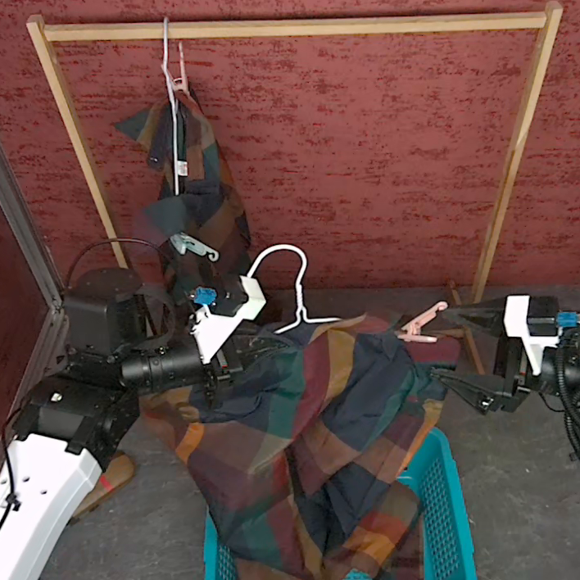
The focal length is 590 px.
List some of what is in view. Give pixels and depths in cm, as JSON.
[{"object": "mint green clothespin", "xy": [182, 242], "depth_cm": 69.8}, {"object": "plaid long-sleeve shirt", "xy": [297, 449], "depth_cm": 76.8}, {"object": "wooden clothes rack frame", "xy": [544, 20], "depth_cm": 69.5}, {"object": "teal plastic basket", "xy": [450, 568], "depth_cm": 81.6}]
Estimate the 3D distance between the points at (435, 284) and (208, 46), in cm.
63.2
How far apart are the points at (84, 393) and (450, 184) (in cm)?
77.6
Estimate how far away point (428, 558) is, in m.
0.878
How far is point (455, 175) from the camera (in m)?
1.038
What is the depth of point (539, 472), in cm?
98.8
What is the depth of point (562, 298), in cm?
122.1
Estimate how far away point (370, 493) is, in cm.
74.9
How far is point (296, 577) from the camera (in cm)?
79.7
